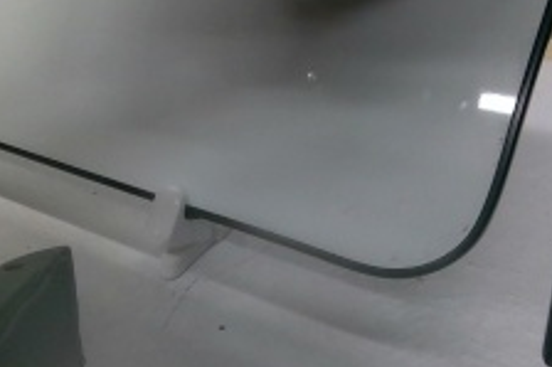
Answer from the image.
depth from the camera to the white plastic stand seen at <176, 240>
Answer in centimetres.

19.8 cm.

